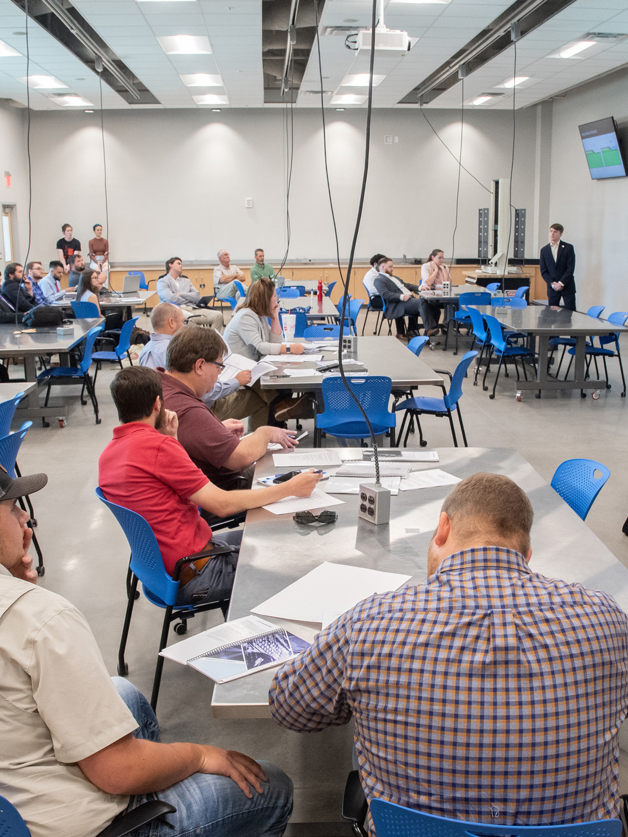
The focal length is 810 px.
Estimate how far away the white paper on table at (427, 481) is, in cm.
314.3
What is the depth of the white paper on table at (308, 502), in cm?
290.8
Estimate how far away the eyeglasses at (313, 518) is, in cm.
274.2
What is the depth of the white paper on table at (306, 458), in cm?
342.8
